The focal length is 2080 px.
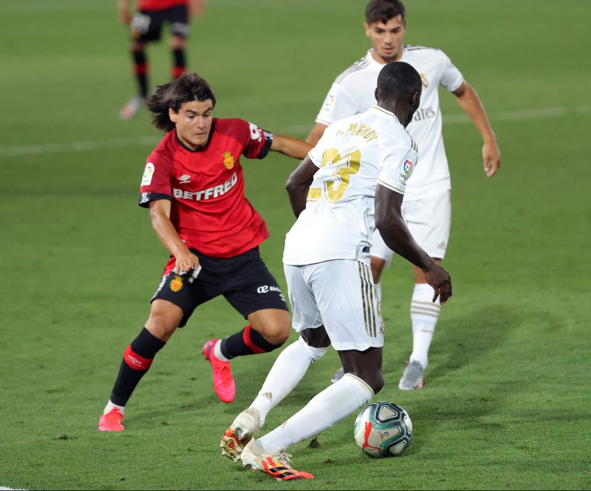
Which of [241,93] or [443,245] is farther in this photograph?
[241,93]

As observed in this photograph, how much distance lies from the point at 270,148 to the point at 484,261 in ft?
22.3

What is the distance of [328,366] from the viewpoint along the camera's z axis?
13.9m

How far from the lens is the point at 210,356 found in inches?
508

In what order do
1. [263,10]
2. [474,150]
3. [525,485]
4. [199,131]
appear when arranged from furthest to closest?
1. [263,10]
2. [474,150]
3. [199,131]
4. [525,485]

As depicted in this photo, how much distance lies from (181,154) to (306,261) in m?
2.41

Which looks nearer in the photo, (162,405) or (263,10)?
(162,405)

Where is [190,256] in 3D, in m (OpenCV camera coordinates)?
(-0.55, 0.06, 10.96)

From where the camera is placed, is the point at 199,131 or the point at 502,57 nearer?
the point at 199,131

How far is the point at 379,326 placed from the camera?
9570 mm

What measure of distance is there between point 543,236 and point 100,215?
17.4 feet

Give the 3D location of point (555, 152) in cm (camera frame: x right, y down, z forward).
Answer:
(352, -126, 2819)

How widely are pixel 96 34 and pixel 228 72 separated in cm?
1380

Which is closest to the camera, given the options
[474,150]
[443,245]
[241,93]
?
[443,245]

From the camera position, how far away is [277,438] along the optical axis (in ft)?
30.8

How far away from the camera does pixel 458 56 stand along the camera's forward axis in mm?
43969

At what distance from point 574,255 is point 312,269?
966 centimetres

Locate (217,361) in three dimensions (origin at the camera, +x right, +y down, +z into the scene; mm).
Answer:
(-476, 709, 12734)

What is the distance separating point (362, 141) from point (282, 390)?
1.31 meters

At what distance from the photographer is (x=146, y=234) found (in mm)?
21375

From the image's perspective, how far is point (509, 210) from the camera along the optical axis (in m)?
22.6

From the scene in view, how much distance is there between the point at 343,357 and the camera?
9.68 m

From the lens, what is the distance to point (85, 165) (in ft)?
91.4
